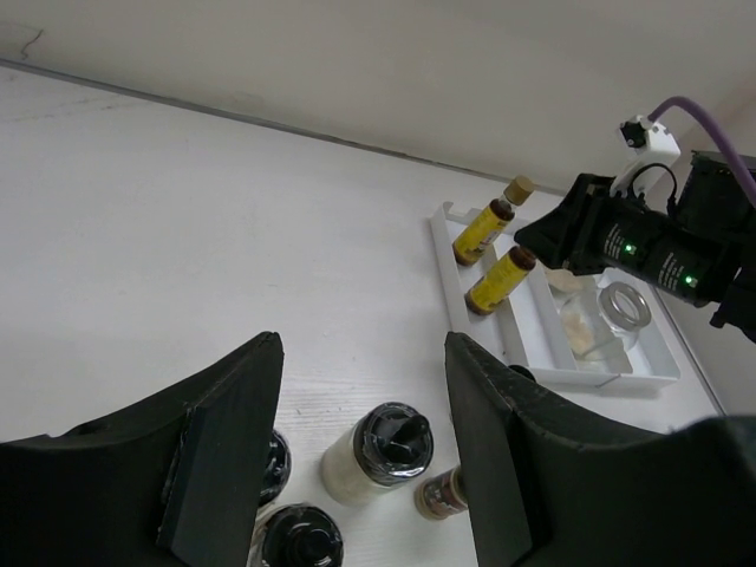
[request] Check whether the black-lidded jar seen at <384, 451> measures more than 30 mm from side to side. Answer yes or no.
[reply] Yes
[request] Which of the two, the black-lidded jar seen at <384, 451> or the yellow bottle seen at <491, 221>, is further from the camera?
[reply] The yellow bottle is the farther one.
[request] Length of the straight line joining the yellow bottle seen at <491, 221> and the black-lidded jar seen at <384, 451>?
[reply] Close to 353 mm.
